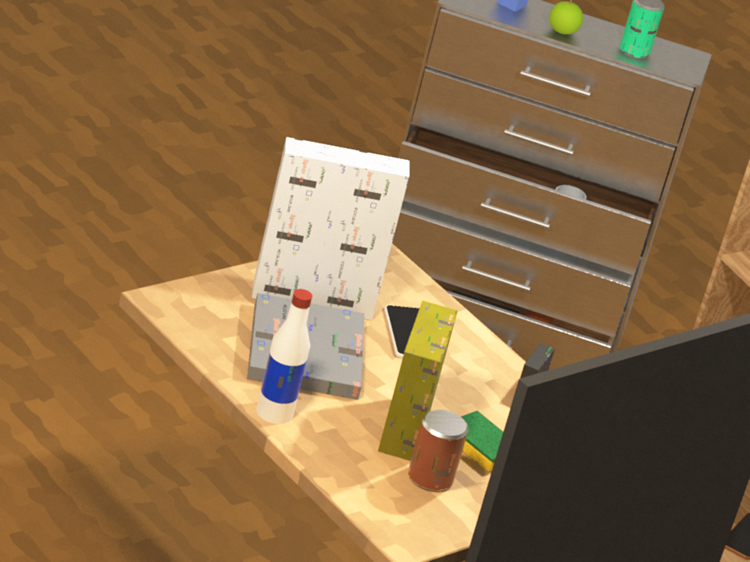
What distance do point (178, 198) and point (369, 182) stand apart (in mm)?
1888

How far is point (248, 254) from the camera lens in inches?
251.55

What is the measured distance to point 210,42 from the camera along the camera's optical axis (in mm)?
7171

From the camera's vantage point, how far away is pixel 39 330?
597.0 cm

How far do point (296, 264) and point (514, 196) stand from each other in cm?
136.6

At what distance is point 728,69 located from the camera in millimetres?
7660

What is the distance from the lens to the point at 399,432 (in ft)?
14.751

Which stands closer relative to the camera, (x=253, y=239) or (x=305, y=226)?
(x=305, y=226)

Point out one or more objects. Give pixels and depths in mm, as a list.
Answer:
- box [417, 378]: 4438 mm

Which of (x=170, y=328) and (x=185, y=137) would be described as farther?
(x=185, y=137)

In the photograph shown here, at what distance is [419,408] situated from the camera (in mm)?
4466

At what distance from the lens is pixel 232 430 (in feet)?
19.098

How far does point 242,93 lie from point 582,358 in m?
1.303

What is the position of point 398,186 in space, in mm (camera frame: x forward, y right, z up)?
(4689, 39, 156)

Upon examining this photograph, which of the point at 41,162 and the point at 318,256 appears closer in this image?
the point at 318,256

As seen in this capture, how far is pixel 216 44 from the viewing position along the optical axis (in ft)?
23.528

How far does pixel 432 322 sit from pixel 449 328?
0.029 metres

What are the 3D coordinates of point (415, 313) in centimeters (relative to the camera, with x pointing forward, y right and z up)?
(486.5, 6.9, -5.5)
